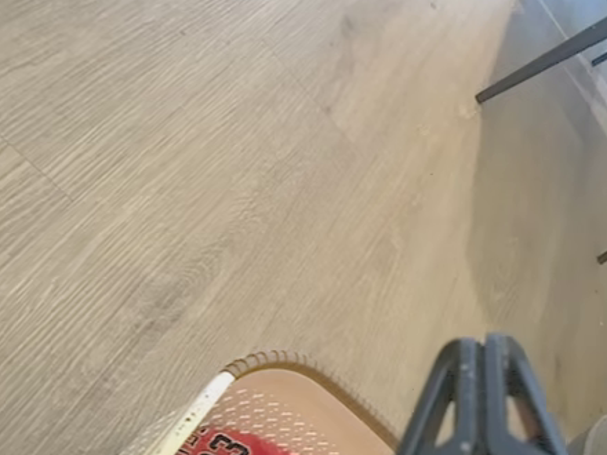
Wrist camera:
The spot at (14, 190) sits 56.4 centimetres from the camera.
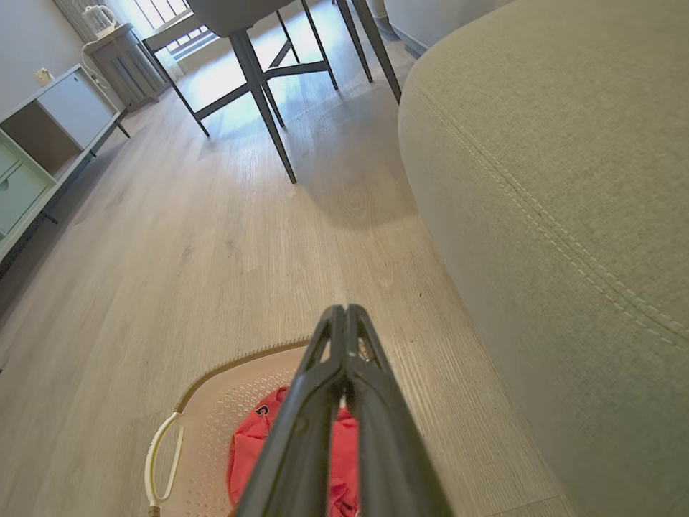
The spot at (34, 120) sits 182.5 centimetres from the camera.
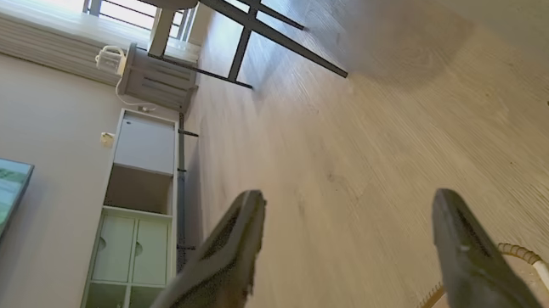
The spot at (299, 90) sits 143.7 centimetres from the camera.
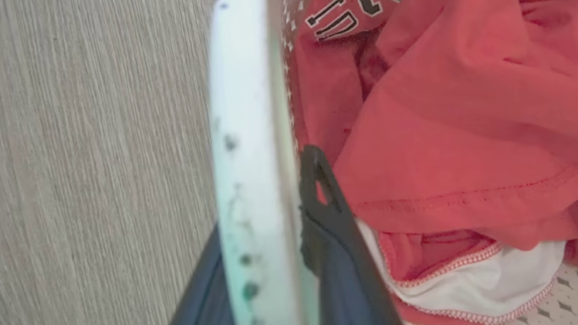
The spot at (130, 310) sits 26.6 centimetres from the camera.
